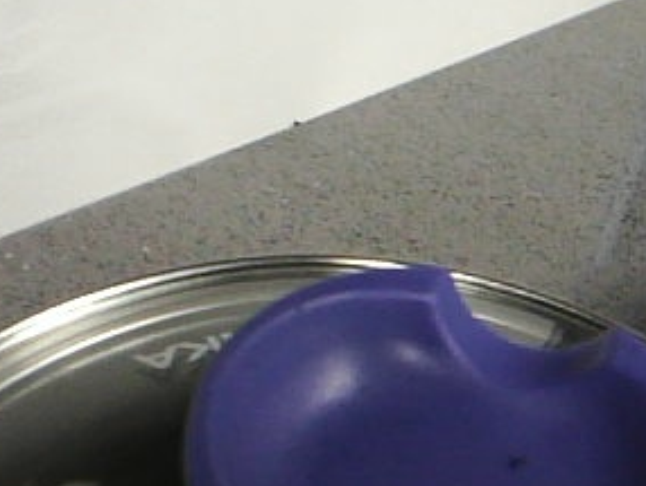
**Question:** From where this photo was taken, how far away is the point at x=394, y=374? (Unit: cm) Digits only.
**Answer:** 13.7

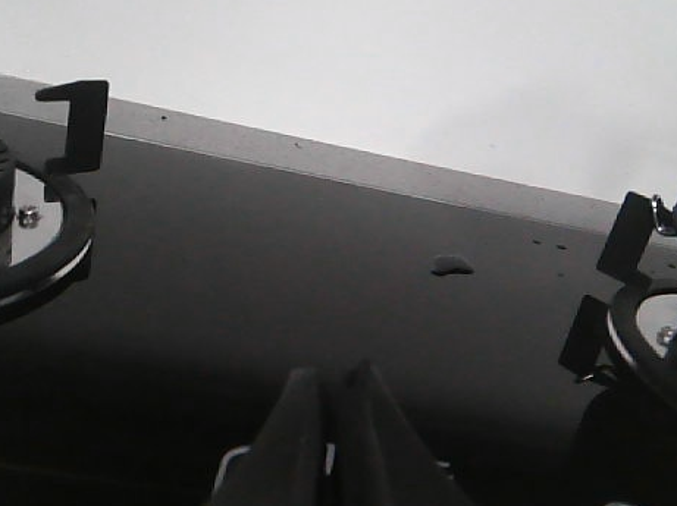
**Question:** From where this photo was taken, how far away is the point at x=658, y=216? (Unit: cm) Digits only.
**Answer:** 38.2

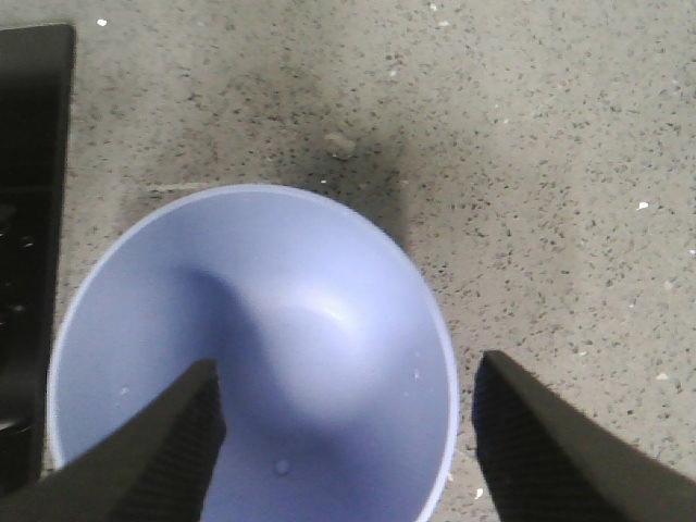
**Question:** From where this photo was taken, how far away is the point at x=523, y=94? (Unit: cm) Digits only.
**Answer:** 26.8

